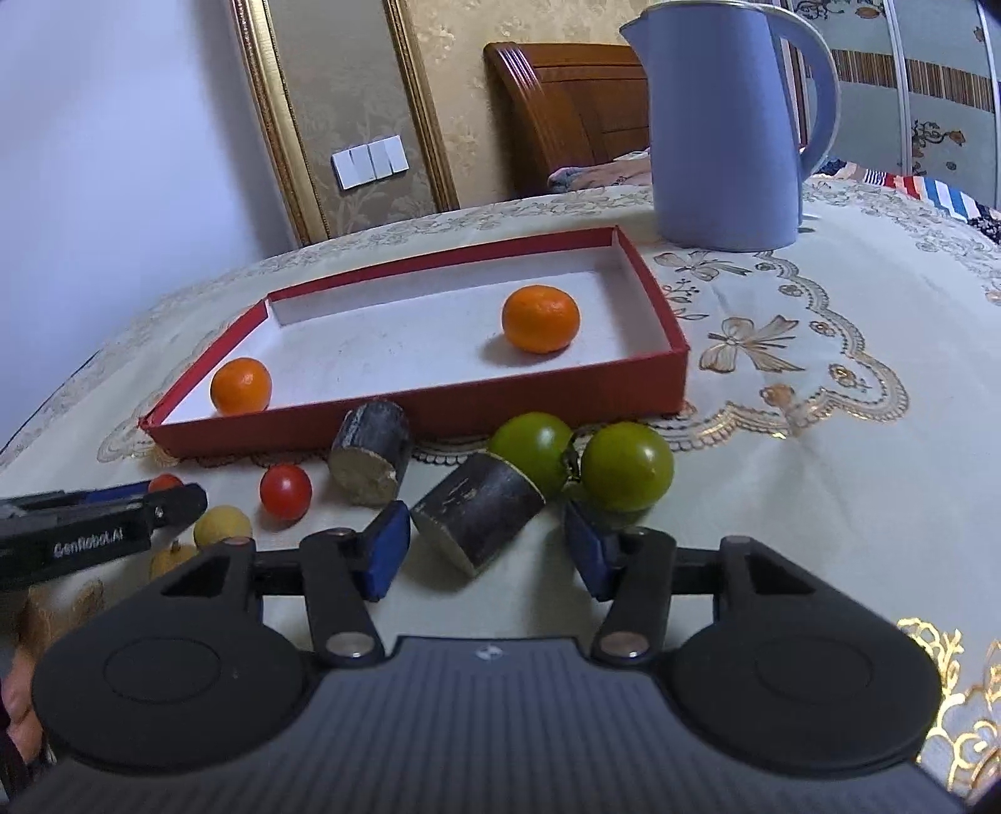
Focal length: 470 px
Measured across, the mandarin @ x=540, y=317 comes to 0.044 m.
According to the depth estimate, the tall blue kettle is 0.320 m from the camera.
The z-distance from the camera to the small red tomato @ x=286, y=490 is 0.193 m.
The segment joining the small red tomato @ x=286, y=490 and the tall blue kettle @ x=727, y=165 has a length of 0.397 m.
